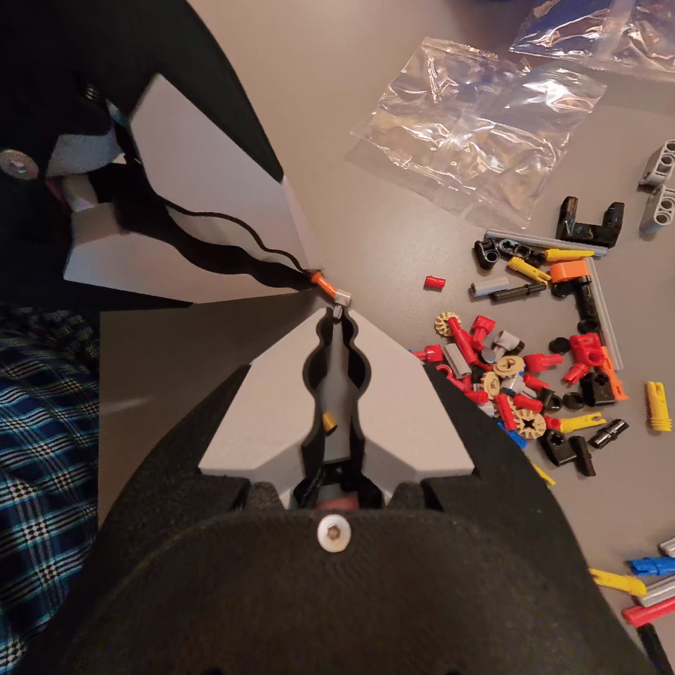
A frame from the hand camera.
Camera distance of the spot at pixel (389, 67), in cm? ~18.3 cm
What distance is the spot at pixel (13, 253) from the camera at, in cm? ~7.4 cm
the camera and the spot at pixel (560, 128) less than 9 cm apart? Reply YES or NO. NO
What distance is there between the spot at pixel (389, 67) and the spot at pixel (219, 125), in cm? ~17.3 cm
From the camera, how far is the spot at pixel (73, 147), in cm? ~7.7 cm
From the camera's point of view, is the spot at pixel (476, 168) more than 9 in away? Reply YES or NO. NO
